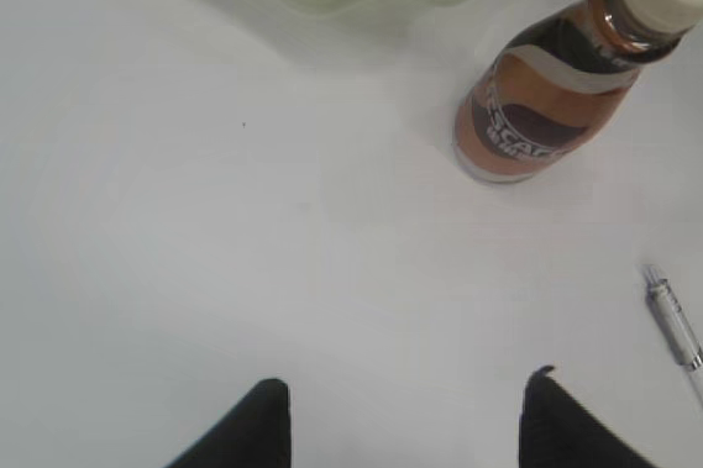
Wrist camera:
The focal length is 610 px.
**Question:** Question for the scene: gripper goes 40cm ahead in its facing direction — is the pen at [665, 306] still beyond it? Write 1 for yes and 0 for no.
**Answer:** 0

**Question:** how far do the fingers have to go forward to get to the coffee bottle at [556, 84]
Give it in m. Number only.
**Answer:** 0.153

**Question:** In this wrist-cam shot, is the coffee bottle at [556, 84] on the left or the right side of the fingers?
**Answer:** right

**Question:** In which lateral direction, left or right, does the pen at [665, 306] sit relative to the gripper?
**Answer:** right

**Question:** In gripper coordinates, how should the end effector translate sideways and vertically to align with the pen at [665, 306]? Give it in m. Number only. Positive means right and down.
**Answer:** 0.149, 0.076

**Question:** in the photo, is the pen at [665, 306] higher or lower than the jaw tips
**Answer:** higher

